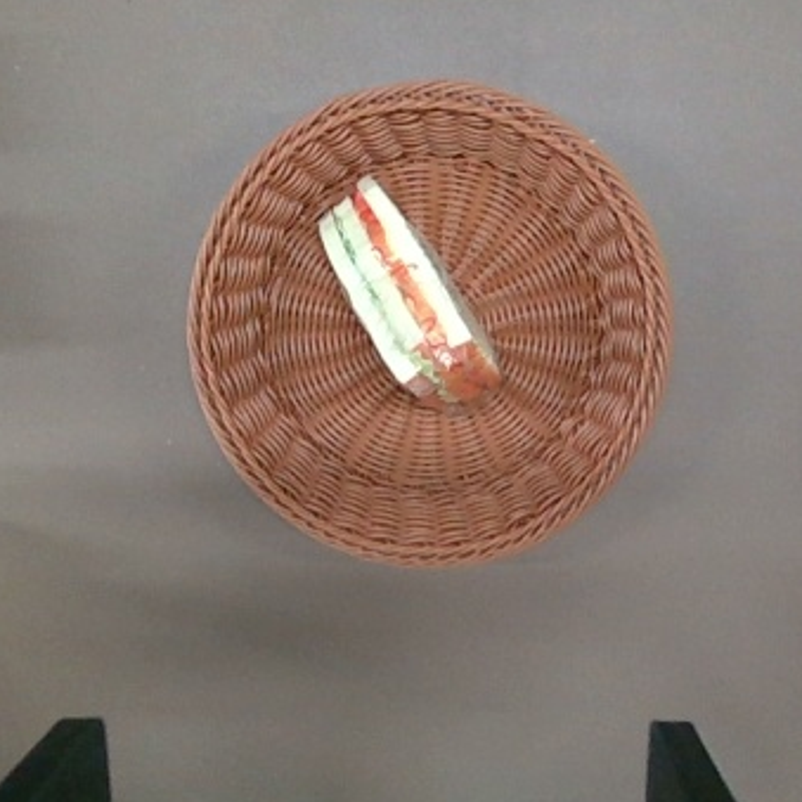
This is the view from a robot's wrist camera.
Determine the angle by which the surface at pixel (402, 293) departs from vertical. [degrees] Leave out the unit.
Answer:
46
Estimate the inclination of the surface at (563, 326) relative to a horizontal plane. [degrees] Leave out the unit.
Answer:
1
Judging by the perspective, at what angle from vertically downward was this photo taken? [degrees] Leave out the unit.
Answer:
9
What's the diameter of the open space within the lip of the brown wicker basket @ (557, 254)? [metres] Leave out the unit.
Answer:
0.275
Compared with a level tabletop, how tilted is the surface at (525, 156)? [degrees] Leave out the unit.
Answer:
63
